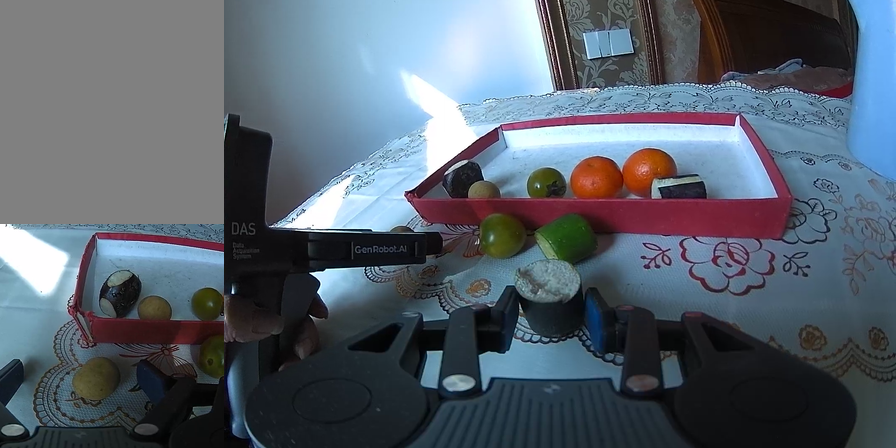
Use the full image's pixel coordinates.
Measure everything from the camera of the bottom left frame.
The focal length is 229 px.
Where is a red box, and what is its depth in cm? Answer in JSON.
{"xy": [173, 326], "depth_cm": 16.1}
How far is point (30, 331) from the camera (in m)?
0.200
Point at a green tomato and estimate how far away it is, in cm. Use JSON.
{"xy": [218, 356], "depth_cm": 14.1}
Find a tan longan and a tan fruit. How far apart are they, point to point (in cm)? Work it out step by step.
Tan longan: at (153, 308), depth ≈ 18.6 cm
Tan fruit: at (96, 378), depth ≈ 13.5 cm
Offset in the image plane ≈ 6.8 cm
Depth offset = 18.6 - 13.5 = 5.1 cm
Total distance = √(offset in the image plane² + depth offset²) = √(6.8² + 5.1²) = 8.5 cm
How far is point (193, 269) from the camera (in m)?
0.294
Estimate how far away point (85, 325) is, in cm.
17.2
